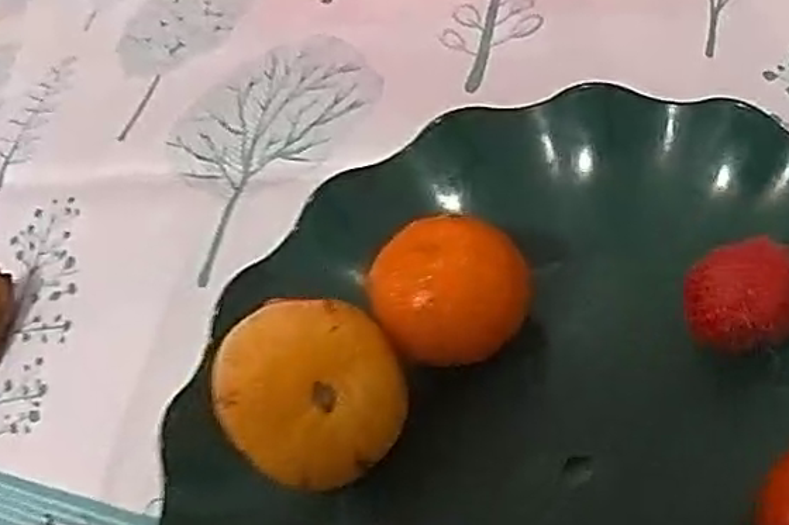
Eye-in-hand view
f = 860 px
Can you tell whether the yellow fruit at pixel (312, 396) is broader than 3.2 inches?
nope

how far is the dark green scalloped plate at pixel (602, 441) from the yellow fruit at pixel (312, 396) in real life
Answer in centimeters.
~8.0 centimeters

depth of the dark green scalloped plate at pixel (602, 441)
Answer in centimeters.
~23.6 centimeters

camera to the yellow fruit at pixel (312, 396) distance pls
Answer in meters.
~0.218 meters

